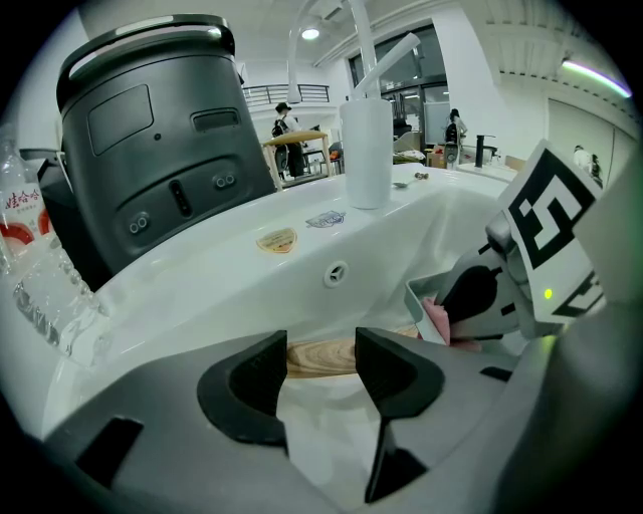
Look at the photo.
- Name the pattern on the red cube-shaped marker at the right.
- The marker isn't red; it's a black-and-white square pattern.
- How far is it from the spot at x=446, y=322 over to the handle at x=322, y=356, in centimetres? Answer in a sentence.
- I'd say 12.9 cm.
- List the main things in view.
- White sink, gripper jaws, black-and-white marker, dark appliance or case, plastic bottle, white cylindrical container, people in the background.
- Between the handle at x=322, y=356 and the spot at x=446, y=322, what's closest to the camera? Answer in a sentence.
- The closer one is the handle at x=322, y=356.
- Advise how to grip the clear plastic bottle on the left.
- Gently, so it doesn't crush.
